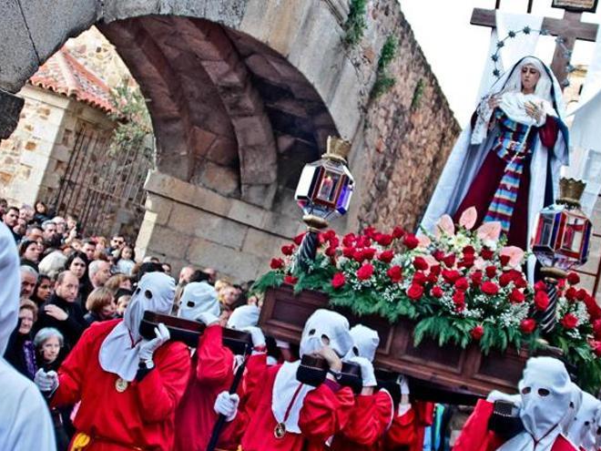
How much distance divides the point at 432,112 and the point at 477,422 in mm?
9445

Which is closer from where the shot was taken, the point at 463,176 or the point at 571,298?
the point at 571,298

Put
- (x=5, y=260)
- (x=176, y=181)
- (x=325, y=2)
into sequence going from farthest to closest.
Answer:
(x=176, y=181) > (x=325, y=2) > (x=5, y=260)

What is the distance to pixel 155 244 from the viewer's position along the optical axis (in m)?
10.6

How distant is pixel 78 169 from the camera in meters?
14.6

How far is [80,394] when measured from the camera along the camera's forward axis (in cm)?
432

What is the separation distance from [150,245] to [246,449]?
6.41 metres

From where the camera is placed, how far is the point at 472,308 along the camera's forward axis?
177 inches

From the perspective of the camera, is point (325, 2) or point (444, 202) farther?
point (325, 2)

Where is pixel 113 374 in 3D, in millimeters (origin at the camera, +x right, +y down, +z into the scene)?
(-804, 638, 4223)

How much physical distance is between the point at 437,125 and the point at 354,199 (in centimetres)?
372

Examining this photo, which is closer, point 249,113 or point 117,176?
point 249,113

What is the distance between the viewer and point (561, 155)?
5.96 metres

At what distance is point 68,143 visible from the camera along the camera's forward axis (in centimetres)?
1503

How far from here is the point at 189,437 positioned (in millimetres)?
4837

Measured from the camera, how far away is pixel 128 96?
15598mm

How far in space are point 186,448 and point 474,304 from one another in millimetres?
1582

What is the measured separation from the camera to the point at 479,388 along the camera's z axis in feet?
14.1

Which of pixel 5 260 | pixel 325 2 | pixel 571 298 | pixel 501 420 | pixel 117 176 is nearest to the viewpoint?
pixel 5 260

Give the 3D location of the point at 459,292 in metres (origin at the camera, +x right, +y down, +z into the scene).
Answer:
(0.73, 0.31, 4.44)

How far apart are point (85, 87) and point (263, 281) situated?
11.4m

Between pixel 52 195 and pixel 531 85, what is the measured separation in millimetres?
9906

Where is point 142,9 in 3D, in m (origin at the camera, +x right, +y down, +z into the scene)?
(-1.02, -1.39, 6.34)
